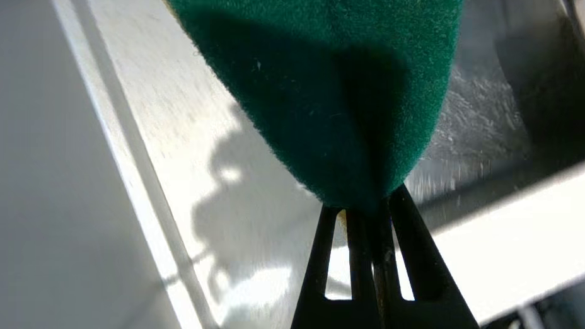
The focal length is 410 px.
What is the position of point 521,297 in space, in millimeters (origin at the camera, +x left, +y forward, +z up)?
(-235, 394, -136)

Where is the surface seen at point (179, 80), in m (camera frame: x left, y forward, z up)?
(0.118, 0.455, 0.087)

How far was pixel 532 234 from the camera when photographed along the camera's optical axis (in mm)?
418

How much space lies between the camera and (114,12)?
18.55 inches

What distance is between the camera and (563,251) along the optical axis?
1.346 ft

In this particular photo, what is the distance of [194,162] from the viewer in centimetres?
44.1

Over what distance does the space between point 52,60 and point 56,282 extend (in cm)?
21.8

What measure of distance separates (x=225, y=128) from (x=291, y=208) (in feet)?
0.359

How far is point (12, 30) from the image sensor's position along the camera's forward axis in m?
0.361

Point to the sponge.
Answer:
(331,65)

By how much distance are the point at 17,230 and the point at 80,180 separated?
8.8 cm

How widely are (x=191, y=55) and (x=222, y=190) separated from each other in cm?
14.9

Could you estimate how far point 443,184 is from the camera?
62.6cm

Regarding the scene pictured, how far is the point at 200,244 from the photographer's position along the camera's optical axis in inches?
16.95

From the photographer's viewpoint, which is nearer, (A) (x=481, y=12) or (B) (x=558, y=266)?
(B) (x=558, y=266)

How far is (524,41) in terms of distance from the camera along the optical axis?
2.194 ft

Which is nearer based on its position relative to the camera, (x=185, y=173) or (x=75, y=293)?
(x=75, y=293)

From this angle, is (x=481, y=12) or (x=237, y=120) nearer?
(x=237, y=120)
